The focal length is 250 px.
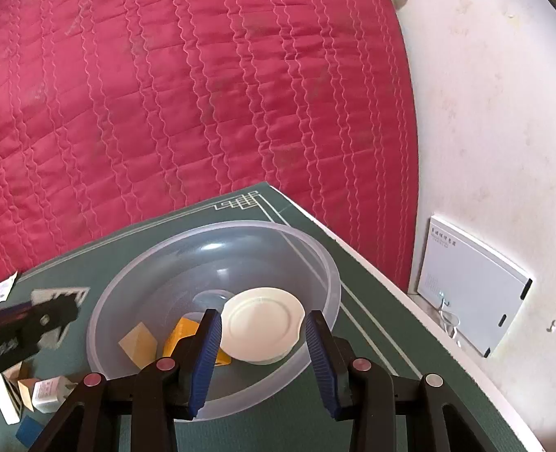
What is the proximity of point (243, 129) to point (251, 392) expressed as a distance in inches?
18.34

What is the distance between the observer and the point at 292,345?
0.14 metres

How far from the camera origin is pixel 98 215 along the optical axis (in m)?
0.42

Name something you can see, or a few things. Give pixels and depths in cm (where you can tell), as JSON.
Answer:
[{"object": "orange block", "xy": [179, 333]}, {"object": "red quilted bedspread", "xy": [179, 96], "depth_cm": 40.7}, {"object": "cream lid", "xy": [261, 325], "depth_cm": 16.7}, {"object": "white box", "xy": [470, 296], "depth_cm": 58.1}]

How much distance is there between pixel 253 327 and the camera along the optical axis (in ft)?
0.54

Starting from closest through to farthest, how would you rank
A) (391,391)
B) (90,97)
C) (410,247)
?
(391,391), (90,97), (410,247)

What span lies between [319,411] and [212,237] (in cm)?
21.6

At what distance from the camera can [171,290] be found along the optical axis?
24.4 cm

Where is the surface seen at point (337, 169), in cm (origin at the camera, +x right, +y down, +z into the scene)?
(13.9, -13.4, 57.3)

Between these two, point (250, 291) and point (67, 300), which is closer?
point (67, 300)

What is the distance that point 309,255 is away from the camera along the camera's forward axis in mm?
227

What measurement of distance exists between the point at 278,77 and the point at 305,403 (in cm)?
53.1

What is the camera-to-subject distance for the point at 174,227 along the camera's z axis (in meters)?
0.40

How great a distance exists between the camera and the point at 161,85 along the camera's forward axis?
15.13 inches

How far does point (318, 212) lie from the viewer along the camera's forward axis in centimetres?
59.2

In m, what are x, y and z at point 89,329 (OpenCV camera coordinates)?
(-0.164, 0.086, 0.161)

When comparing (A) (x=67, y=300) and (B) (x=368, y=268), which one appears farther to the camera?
(B) (x=368, y=268)

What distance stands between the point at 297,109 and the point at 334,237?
0.33 metres
